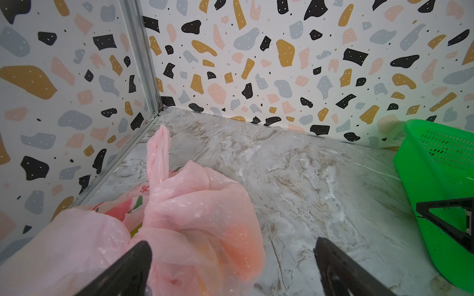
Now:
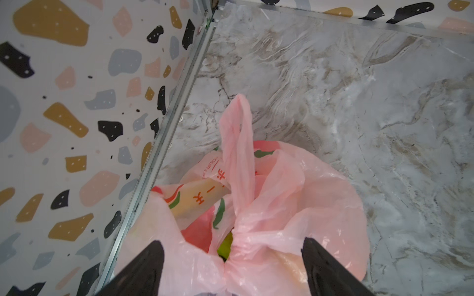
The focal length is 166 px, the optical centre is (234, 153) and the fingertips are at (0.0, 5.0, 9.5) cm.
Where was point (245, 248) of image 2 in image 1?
[154, 216]
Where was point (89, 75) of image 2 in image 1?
[38, 118]
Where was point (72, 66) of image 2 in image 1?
[27, 108]
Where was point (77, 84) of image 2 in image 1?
[24, 121]
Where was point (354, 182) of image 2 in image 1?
[258, 206]
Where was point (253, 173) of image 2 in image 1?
[168, 167]
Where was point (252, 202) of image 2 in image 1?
[163, 181]
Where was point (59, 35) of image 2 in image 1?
[30, 87]
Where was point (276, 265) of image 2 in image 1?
[177, 233]
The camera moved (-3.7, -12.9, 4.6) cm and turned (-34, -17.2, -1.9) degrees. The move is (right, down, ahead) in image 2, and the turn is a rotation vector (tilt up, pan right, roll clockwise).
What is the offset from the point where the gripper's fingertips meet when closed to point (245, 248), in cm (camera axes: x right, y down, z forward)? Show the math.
In image 1: (154, 216)
Lens distortion: small
Corrected for the turn = (154, 216) rotated by (34, 17.2, 1.9) degrees = (212, 111)
Disparity in y = 111 - 248 = -137 px
Pixels from centre = 111 - 153 = -42 px
Depth = (focal length * move down - pixels from centre * move ahead) / disparity = (166 * (-12.9) - (-42) * 4.6) / (-137) = (-2141.4 - (-193.2)) / (-137) = -1948.2 / (-137) = 14.2 cm
Right of the camera ~ 1.0 cm
Down from the camera ~ 7.5 cm
From the fingertips = (right, down, depth) - fingertips = (1.0, 7.5, 14.2) - (0.0, 5.0, 9.5) = (1.0, 2.5, 4.7) cm
Between the fingers? no
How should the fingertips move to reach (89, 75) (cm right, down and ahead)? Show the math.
In image 1: (38, 118)
Lens distortion: small
Corrected for the turn = (38, 118) rotated by (34, 17.2, 1.9) degrees = (91, 9)
Disparity in y = 9 - 75 = -66 px
Pixels from centre = 9 - 153 = -144 px
Depth = (focal length * move down - pixels from centre * move ahead) / disparity = (166 * (-12.9) - (-144) * 4.6) / (-66) = (-2141.4 - (-662.4)) / (-66) = -1479 / (-66) = 22.4 cm
Right of the camera ~ -19.6 cm
Down from the camera ~ -10.0 cm
From the fingertips = (right, down, depth) - fingertips = (-19.6, -10.0, 22.4) - (0.0, 5.0, 9.5) = (-19.6, -15.0, 12.9) cm
Between the fingers? no
